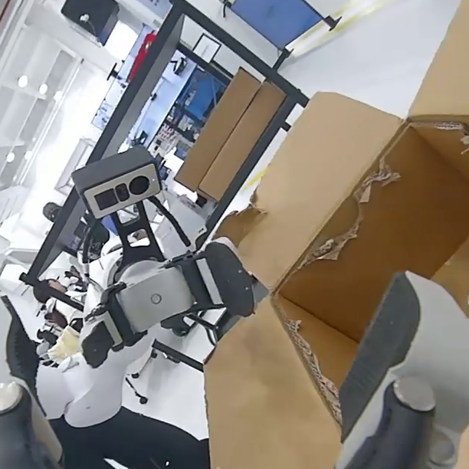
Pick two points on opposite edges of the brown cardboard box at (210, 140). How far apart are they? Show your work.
Physical size ≈ 30.1 cm
Edge pixels: (183, 185), (251, 75)
Size in the image = √((251 - 183)² + (185 - 75)²) = 129 px
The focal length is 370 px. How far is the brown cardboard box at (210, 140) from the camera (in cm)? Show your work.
Depth = focal length × physical size / size in the image = 370 × 30.1 / 129 = 86.3 cm
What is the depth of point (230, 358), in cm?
40.5
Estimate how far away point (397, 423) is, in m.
0.070
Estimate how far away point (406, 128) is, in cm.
38.0
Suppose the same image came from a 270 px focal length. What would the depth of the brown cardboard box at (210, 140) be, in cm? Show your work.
Depth = focal length × physical size / size in the image = 270 × 30.1 / 129 = 63.0 cm
